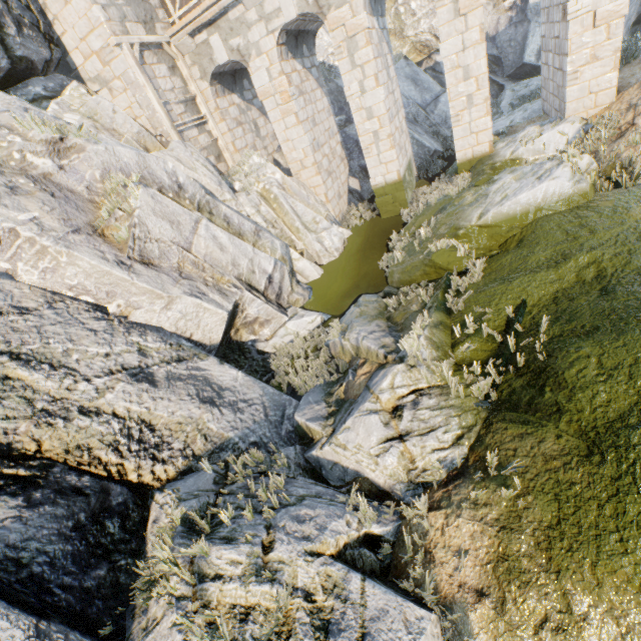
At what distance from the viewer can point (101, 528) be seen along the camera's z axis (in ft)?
13.3

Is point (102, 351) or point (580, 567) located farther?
point (102, 351)

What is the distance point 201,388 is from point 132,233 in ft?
12.0

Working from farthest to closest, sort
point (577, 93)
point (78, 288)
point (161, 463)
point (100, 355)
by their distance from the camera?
point (577, 93), point (78, 288), point (100, 355), point (161, 463)

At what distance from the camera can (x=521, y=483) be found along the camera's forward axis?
3801mm

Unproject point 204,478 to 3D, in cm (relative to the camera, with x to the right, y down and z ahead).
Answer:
(-174, 237, 482)

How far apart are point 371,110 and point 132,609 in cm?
1312

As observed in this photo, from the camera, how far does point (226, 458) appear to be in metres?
5.11

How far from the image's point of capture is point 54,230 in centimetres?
616

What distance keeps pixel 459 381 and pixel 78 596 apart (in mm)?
5452

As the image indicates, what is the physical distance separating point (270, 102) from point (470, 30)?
21.4 feet

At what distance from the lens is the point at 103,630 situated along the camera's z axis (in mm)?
3357

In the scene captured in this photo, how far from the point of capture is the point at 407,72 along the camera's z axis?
61.5ft

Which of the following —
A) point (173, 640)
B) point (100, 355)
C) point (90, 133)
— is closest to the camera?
point (173, 640)

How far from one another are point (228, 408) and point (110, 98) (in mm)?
11366

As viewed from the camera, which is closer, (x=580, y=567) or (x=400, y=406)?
(x=580, y=567)

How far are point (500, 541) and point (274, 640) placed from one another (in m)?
2.57

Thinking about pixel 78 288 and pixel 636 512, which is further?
pixel 78 288

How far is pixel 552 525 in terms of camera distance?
3.44 meters

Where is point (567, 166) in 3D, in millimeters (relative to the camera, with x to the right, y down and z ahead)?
(5413, -3371, 7027)

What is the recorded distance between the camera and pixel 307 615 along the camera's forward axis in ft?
10.5

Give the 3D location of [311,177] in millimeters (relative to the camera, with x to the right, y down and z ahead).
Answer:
(-341, -5723, 12852)

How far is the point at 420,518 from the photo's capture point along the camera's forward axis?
4.14 meters
